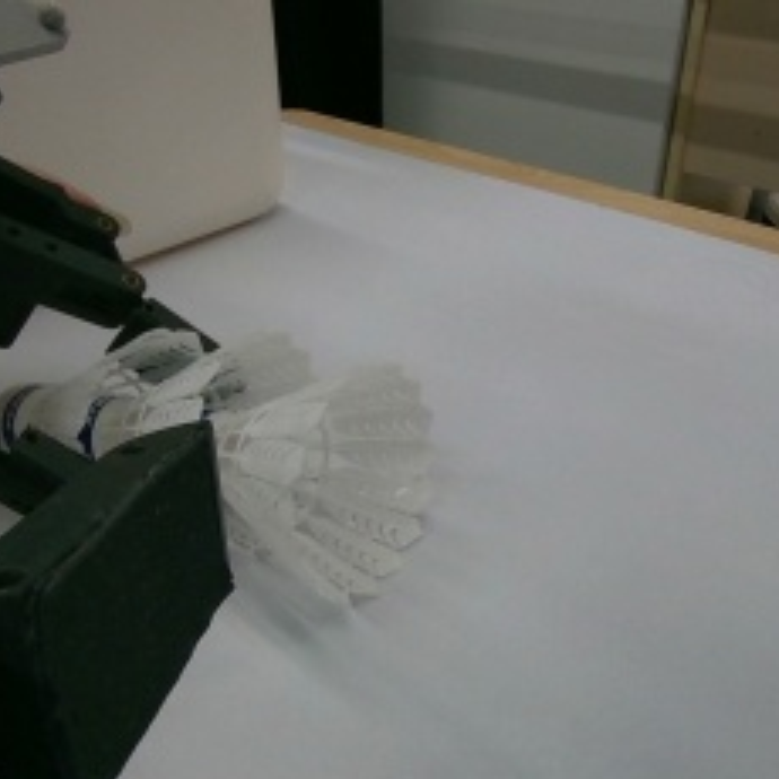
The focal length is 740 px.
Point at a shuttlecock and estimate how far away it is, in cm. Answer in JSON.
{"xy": [333, 509], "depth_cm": 20.9}
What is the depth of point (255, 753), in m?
0.16
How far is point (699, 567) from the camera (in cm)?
21.3
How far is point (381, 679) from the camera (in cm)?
18.1
